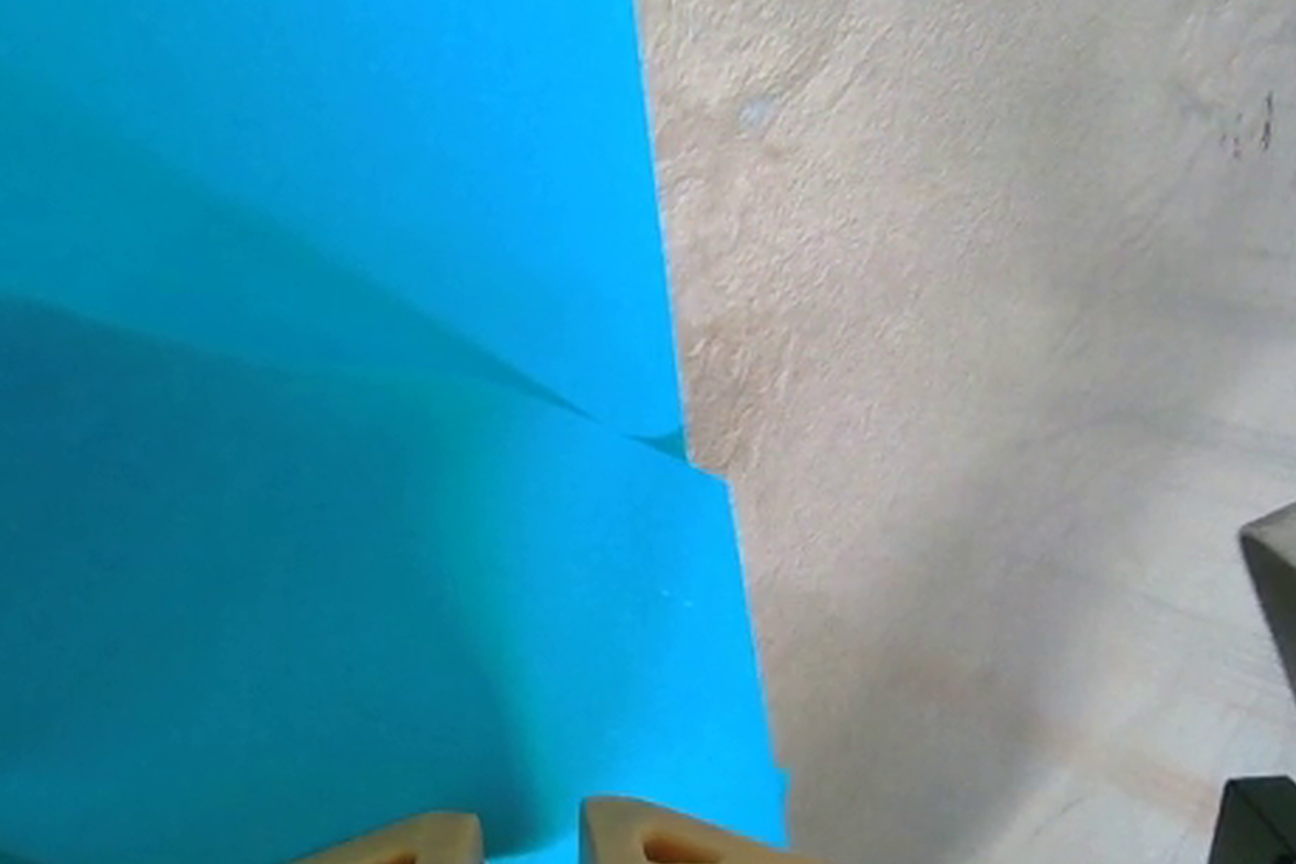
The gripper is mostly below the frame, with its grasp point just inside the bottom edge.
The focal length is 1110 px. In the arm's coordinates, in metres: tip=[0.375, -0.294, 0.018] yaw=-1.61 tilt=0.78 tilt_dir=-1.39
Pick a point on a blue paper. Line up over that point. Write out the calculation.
Blue paper: pixel (153, 495)
Where the gripper would land: (506, 839)
Error right in the picture: about -0.029 m
Error up in the picture: about 0.039 m
Picture right, in the arm's axes = (cos(yaw), sin(yaw)) = (cos(-1.61), sin(-1.61)) = (-0.039, -0.999)
Picture up, in the arm's axes = (-sin(yaw), cos(yaw)) = (0.999, -0.039)
Move = error right * picture right + error up * picture up = -0.029 * (-0.039, -0.999) + 0.039 * (0.999, -0.039) = (0.040, 0.027) m
New position = tip + move = (0.375, -0.294) + (0.040, 0.027) = (0.415, -0.267) m
Length of the move = sqrt(0.040^2 + 0.027^2) = 0.048 m
Lined up to begin with (within 0.02 m)? 0.048 >= 0.02, so no
